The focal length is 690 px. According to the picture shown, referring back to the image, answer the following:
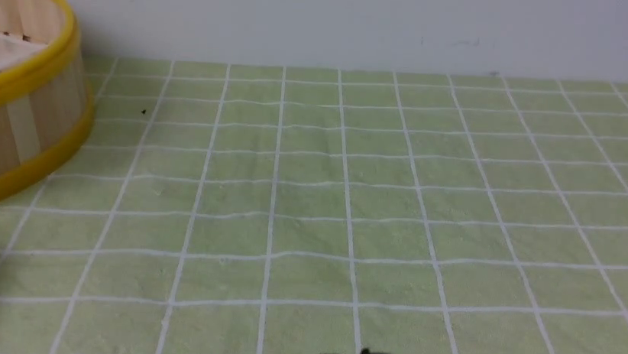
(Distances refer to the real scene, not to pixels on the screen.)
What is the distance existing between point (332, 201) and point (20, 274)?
0.184m

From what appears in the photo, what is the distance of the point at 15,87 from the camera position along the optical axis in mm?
411

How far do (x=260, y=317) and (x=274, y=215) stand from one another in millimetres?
90

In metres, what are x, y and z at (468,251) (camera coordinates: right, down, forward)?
(0.089, 0.043, 0.395)

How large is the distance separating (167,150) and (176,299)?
0.512 ft

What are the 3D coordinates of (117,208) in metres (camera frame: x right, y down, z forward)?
(-0.119, 0.019, 0.422)

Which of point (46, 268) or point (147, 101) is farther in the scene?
point (147, 101)

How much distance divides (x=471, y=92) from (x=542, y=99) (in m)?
0.058

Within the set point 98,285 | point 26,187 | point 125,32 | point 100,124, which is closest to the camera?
point 98,285

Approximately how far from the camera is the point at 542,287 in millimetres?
371

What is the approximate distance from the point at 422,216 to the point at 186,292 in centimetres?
15.3

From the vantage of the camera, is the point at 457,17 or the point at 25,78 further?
the point at 457,17

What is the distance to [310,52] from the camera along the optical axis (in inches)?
23.81

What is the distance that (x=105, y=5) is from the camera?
59.1 centimetres

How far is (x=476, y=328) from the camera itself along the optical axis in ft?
1.121

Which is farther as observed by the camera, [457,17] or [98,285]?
[457,17]

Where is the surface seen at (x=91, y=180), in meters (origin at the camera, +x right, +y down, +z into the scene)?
(-0.142, 0.003, 0.447)

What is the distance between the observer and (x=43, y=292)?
0.355 metres

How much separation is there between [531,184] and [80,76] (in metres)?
0.311

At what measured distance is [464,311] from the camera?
0.352m

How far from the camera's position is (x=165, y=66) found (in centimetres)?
60.1

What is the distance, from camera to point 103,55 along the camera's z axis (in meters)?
0.613

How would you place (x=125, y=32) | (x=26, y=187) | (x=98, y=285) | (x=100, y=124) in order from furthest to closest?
(x=125, y=32), (x=100, y=124), (x=26, y=187), (x=98, y=285)
